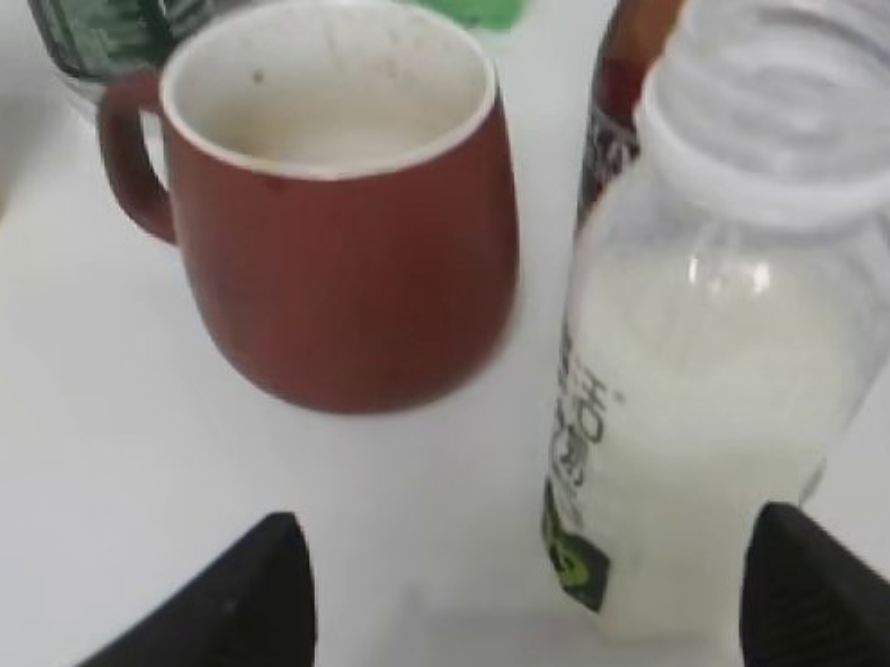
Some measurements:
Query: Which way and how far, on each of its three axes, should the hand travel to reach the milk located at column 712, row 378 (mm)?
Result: right by 28 / up by 21 / forward by 23
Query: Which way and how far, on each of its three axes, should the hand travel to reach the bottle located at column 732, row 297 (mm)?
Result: right by 29 / up by 34 / forward by 21
